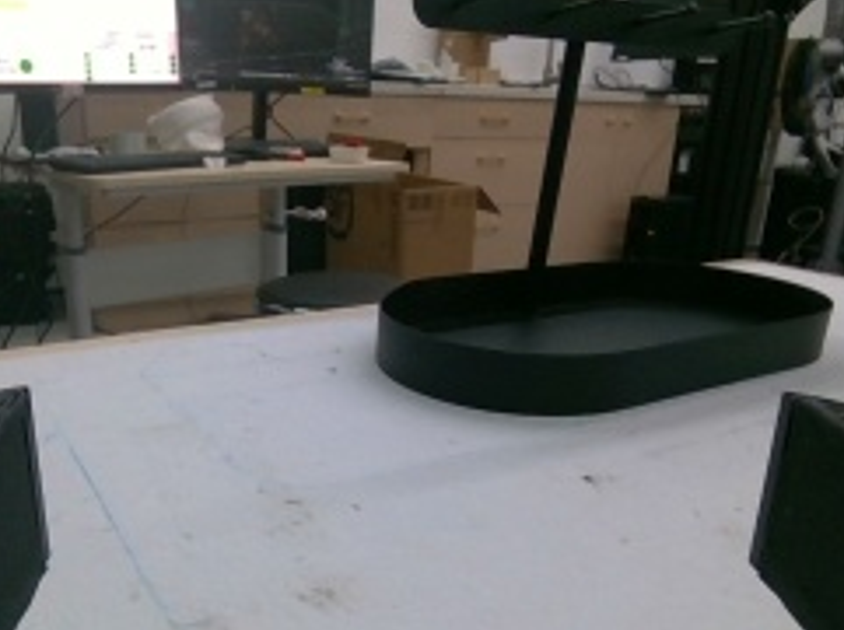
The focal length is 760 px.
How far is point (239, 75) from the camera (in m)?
1.688
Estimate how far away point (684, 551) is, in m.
0.274
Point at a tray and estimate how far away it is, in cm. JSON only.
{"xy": [604, 330], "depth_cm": 54.0}
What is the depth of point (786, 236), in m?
2.589
